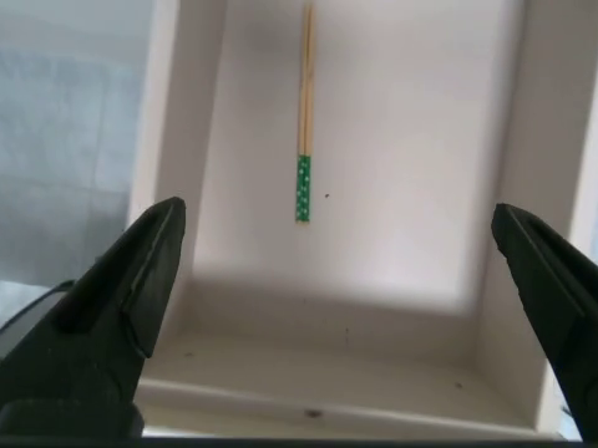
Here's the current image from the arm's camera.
the surface at 161,40 depth (from camera)	31.6 centimeters.
camera-nearest of the surface at 317,47 and the surface at 41,220	The surface at 317,47.
depth to the surface at 329,101	44.2 centimeters.
